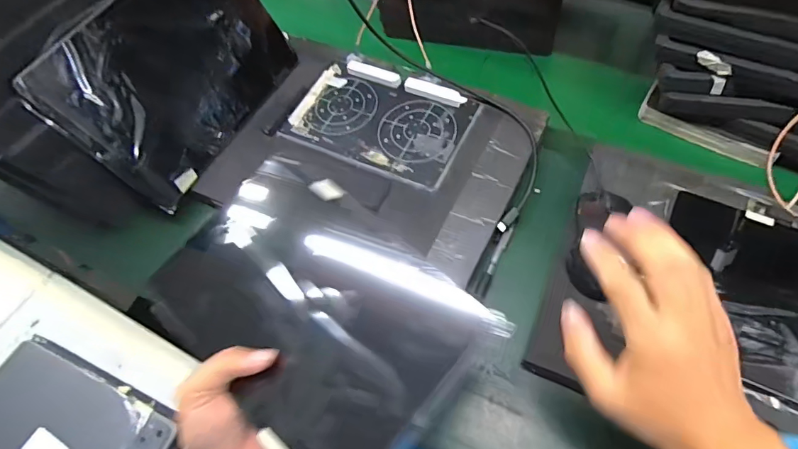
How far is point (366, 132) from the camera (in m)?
0.531
